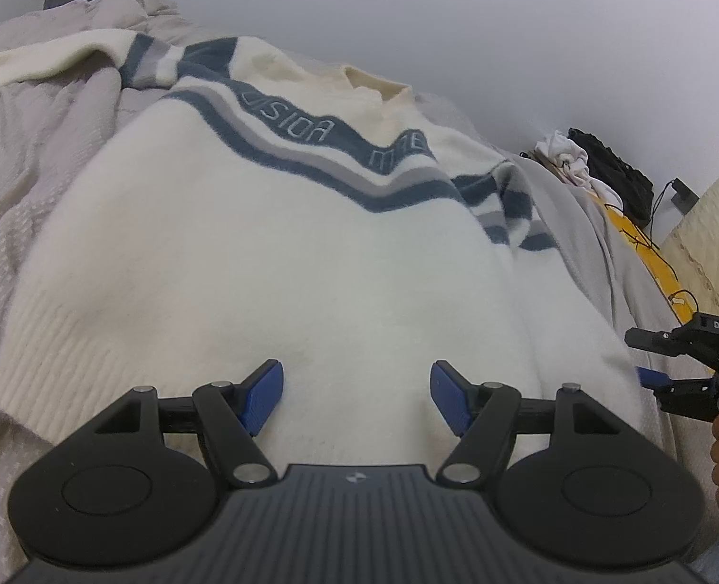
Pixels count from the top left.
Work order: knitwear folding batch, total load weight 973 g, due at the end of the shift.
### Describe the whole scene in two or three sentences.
A cream knitted sweater with blue and grey stripes and some lettering across it is spread out on a rumpled grey cover. A black gripper with blue-tipped fingers is in the foreground, and part of another similar gripper shows at the right edge. Behind are a plain pale wall, some bundled white and black cloth, and a yellow item with dark cables.

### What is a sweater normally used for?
Keeping the upper body warm

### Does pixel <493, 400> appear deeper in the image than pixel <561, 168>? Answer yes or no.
no

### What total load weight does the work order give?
973 g

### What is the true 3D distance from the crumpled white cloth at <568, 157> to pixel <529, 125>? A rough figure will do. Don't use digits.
twenty-two centimetres

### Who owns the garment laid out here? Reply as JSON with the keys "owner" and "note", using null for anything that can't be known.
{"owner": null, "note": "The photo doesn't show who owns the garment, so I can't tell."}

